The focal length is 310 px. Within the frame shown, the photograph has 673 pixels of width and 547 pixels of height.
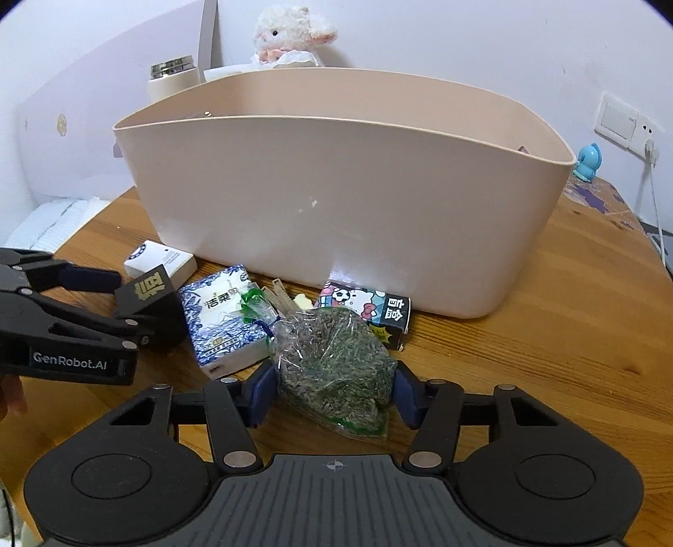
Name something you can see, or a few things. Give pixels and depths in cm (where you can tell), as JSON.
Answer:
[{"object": "blue-and-white tissue pack", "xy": [222, 319], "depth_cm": 16.5}, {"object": "beige plastic bin", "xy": [336, 202], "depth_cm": 14.1}, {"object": "plush lamb", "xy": [290, 35], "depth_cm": 37.9}, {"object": "cartoon-print box", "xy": [370, 306], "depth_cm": 17.0}, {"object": "wall socket", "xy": [644, 135]}, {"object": "gold character", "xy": [147, 290], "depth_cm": 16.9}]

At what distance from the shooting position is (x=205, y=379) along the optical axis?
0.539ft

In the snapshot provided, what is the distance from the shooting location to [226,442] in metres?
0.063

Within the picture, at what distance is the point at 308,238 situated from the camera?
165 mm

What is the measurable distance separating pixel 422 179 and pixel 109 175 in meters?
1.030

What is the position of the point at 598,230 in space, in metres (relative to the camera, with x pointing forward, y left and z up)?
(0.281, -0.327, 0.081)

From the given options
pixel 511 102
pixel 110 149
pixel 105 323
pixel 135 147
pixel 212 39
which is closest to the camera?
pixel 105 323

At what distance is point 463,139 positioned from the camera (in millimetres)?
100

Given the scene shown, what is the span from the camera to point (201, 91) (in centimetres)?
23.7

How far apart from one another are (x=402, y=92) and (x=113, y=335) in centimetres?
30.4

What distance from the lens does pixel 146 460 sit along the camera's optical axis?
50 mm

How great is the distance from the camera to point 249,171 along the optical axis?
141 millimetres

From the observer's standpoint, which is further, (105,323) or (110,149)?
(110,149)

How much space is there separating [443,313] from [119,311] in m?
0.195

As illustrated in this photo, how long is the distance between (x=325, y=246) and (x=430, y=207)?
0.061 metres

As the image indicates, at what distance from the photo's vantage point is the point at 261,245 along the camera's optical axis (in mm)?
183

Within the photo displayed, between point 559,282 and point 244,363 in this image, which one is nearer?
point 244,363

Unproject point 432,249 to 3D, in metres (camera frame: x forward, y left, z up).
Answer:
(0.146, -0.047, 0.023)
